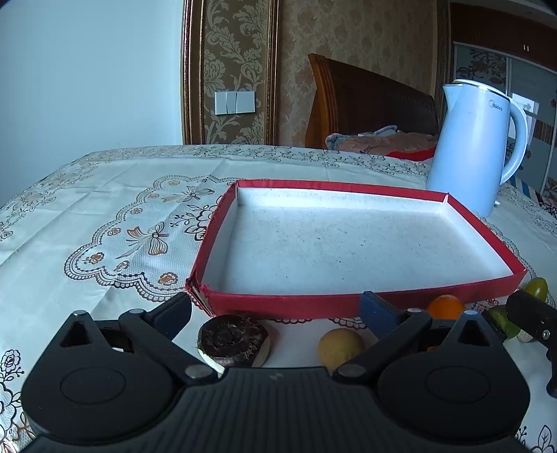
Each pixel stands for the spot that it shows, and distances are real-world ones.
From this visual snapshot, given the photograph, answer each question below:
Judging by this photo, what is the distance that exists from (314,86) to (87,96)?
1033 millimetres

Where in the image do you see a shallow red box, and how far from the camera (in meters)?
(348, 303), 0.167 meters

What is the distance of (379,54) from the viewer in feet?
4.447

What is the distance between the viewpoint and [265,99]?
980 mm

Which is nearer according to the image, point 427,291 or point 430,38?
point 427,291

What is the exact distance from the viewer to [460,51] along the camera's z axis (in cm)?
216.2

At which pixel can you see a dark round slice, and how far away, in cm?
(233, 340), 14.3 cm

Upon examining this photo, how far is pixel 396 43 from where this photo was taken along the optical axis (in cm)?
141.6

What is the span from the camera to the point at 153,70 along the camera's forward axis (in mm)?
698

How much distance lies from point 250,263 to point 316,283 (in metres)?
0.062

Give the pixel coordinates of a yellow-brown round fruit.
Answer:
[339, 346]

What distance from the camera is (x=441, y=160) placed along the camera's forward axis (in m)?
0.385

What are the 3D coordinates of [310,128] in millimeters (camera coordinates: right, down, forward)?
(170, -510, 1211)

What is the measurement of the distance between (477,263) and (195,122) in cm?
90.4

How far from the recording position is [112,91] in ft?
2.221

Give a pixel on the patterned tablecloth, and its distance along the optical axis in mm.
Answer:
(104,223), 287 mm

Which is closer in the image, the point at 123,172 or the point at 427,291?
the point at 427,291

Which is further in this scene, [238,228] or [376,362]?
[238,228]

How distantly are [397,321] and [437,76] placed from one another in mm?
2977

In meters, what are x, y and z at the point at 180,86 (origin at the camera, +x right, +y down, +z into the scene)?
(-0.325, -0.497, 0.753)

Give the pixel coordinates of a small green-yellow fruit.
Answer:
(536, 287)

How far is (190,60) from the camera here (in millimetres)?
716
